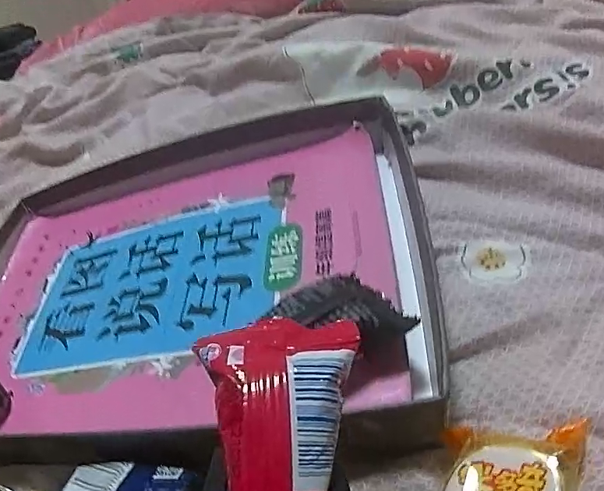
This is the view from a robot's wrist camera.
Operator: How far do you reckon the point at (113,368) is from the red packet located at (285,479), in cm? Use a full sentence.
Robot: The actual distance between the point at (113,368) and the red packet located at (285,479) is close to 16.2 centimetres.
Operator: I'm wondering how far the point at (74,218) is from the point at (413,289). In cm, please. Use a full sentence.
Robot: The distance separating the point at (413,289) and the point at (74,218) is roughly 27.7 centimetres.
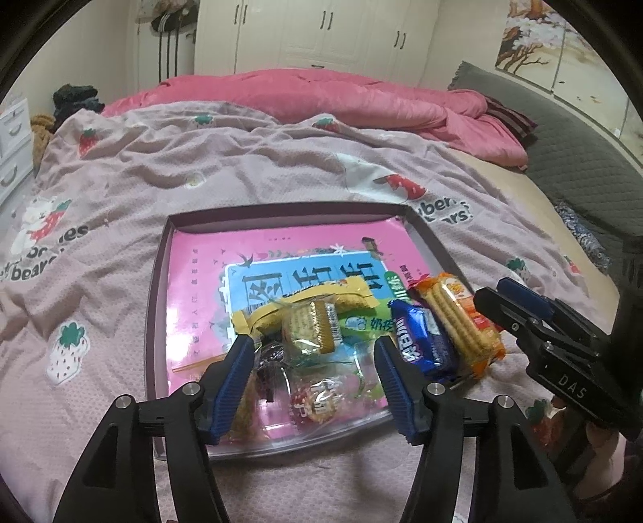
Operator: How far do you reckon the shallow dark-rimmed tray located at (281,209) is from the blue cookie pack located at (422,342), in cm? Use a full sentence.
Robot: The actual distance between the shallow dark-rimmed tray located at (281,209) and the blue cookie pack located at (422,342) is close to 19.9 centimetres.
Operator: I'm wondering how far the wrapped candy located at (318,402) is from the rumpled pink duvet located at (322,97). In cm, please. Use a full sentence.
Robot: The distance separating the rumpled pink duvet located at (322,97) and the wrapped candy located at (318,402) is roughly 68.1 centimetres.
